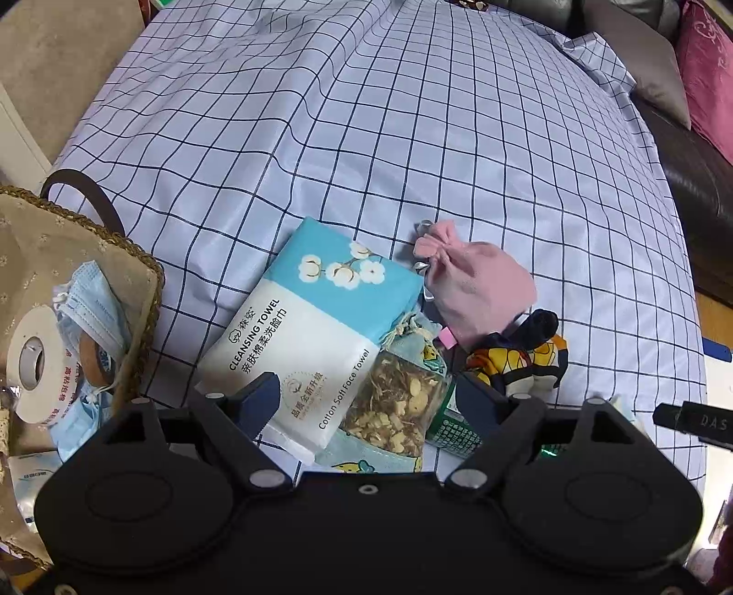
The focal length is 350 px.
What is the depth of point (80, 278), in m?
0.166
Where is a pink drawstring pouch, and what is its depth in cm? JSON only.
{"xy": [479, 288], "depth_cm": 24.7}
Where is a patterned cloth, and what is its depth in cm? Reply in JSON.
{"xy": [372, 118], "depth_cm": 33.7}
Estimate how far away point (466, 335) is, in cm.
26.3
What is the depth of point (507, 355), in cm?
23.1
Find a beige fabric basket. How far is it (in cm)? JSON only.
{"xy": [136, 275], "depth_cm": 18.9}
